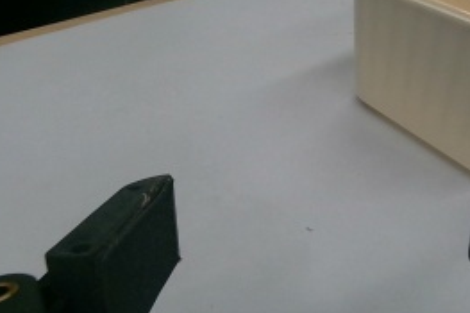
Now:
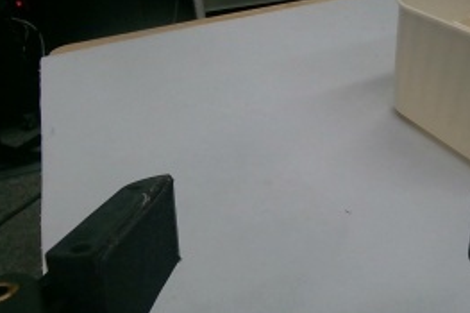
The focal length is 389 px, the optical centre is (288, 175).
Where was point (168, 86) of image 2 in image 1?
[100, 86]
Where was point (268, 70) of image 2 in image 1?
[216, 59]
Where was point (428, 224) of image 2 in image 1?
[401, 237]
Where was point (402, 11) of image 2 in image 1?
out of view
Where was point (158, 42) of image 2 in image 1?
[89, 32]
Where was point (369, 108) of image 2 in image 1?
[329, 97]
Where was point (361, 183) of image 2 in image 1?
[324, 191]
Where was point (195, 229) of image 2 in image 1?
hidden
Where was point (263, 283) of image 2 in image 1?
out of view
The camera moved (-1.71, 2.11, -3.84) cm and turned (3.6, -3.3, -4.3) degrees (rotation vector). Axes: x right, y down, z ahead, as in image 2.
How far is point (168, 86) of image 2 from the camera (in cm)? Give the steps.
Same point in image 1: (100, 86)
Lens distortion: small
Corrected for the turn = (100, 86) rotated by (-3.6, 3.3, 4.3) degrees = (135, 101)
Disparity in x = 135 − 168 = -33 px
Pixels from centre = 135 − 288 = -153 px
Depth = (focal length × move right − pixels from centre × move ahead) / disparity = (389 × (-1.71) − (-153) × (-3.84)) / (-33) = (-665.19 − 587.52) / (-33) = -1252.71 / (-33) = 38.0 cm
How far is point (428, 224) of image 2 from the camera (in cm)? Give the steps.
Same point in image 1: (401, 237)
Lens distortion: small
Corrected for the turn = (401, 237) rotated by (-3.6, 3.3, 4.3) degrees = (421, 273)
Disparity in y = 273 − 224 = 49 px
Pixels from centre = 273 − 175 = 98 px
Depth = (focal length × move down − pixels from centre × move ahead) / disparity = (389 × 2.11 − 98 × (-3.84)) / 49 = (820.79 − (-376.32)) / 49 = 1197.11 / 49 = 24.4 cm
